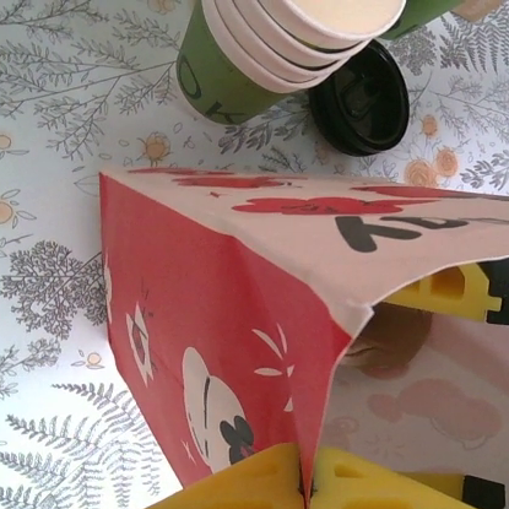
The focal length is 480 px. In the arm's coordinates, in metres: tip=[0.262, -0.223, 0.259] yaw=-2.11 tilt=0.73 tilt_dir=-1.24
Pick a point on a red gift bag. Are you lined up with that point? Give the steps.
Red gift bag: at (214, 306)
Spot straight below the gripper: (231, 435)
Gap right in the picture: about -0.005 m
Gap up in the picture: about 0.034 m
Picture right, in the arm's axes = (cos(yaw), sin(yaw)) = (cos(-2.11), sin(-2.11)) = (-0.513, -0.858)
Picture up, in the arm's axes = (-sin(yaw), cos(yaw)) = (0.858, -0.513)
Move = gap right * picture right + gap up * picture up = -0.005 * (-0.513, -0.858) + 0.034 * (0.858, -0.513) = (0.032, -0.013) m
New position = tip + move = (0.262, -0.223) + (0.032, -0.013) = (0.294, -0.236) m
Length of the move = sqrt(0.032^2 + (-0.013)^2) = 0.035 m
Lined up (within 0.02 m)? 0.035 >= 0.02, so no
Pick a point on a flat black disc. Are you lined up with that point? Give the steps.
Flat black disc: at (361, 98)
Spot straight below the gripper: (231, 435)
Gap right in the picture: about 0.183 m
Gap up in the picture: about 0.219 m
Picture right, in the arm's axes = (cos(yaw), sin(yaw)) = (cos(-2.11), sin(-2.11)) = (-0.513, -0.858)
Picture up, in the arm's axes = (-sin(yaw), cos(yaw)) = (0.858, -0.513)
Move = gap right * picture right + gap up * picture up = 0.183 * (-0.513, -0.858) + 0.219 * (0.858, -0.513) = (0.094, -0.269) m
New position = tip + move = (0.262, -0.223) + (0.094, -0.269) = (0.356, -0.492) m
Length of the move = sqrt(0.094^2 + (-0.269)^2) = 0.285 m
Lined up (within 0.02 m)? 0.285 >= 0.02, so no
